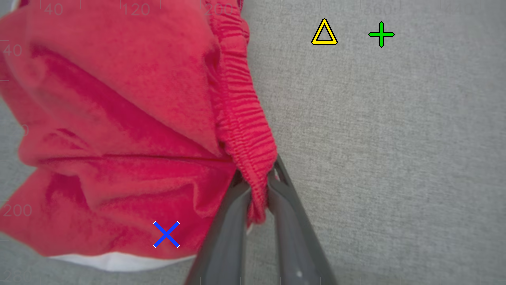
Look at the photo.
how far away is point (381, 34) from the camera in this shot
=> The picture puts point (381, 34) at a depth of 15.6cm.
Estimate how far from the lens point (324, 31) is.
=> Relative to the camera, point (324, 31) sits at a depth of 15.8cm.
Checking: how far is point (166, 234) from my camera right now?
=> In this image, the depth of point (166, 234) is roughly 9.9cm.
